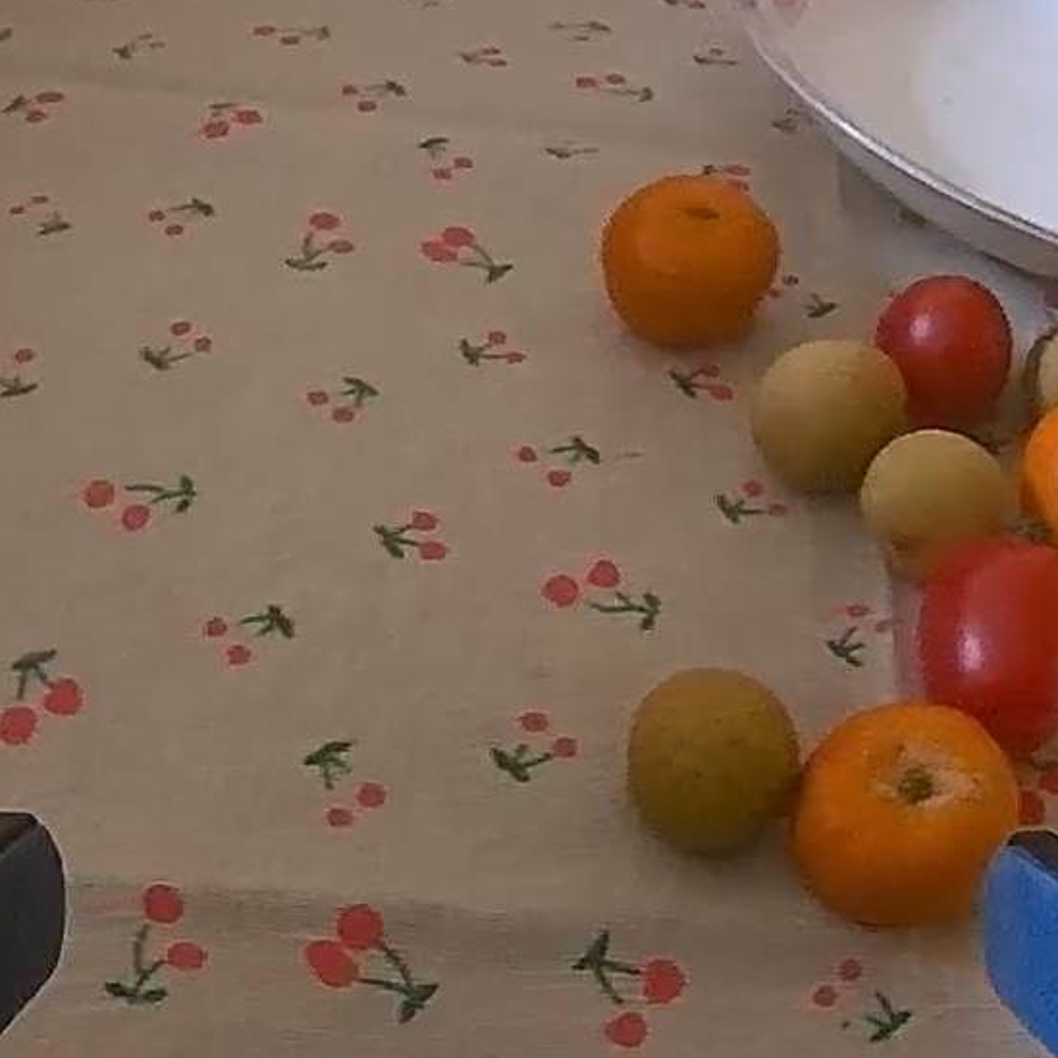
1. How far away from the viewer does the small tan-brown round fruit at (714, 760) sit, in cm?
Depth: 20.2 centimeters.
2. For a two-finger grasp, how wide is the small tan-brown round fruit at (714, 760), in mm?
I'd say 25 millimeters.
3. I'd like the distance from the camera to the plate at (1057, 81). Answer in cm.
35.8 centimeters or so.
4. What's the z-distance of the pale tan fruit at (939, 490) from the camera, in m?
Maybe 0.236 meters.
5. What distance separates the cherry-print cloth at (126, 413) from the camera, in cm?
It's about 25.5 centimeters away.
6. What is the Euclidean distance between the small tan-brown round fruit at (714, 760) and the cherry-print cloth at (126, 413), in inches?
Straight line: 4.9 inches.
